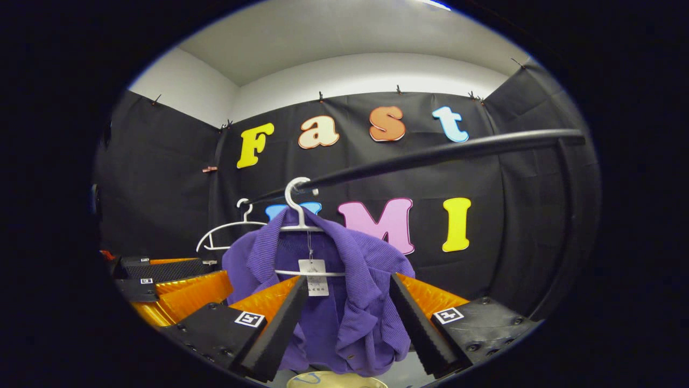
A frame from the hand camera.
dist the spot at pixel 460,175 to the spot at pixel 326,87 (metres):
1.37
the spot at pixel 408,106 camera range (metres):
0.81
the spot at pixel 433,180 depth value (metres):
0.72
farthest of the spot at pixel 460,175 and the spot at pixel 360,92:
spot at pixel 360,92
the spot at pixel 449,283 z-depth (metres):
0.63
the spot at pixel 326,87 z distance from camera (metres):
1.25
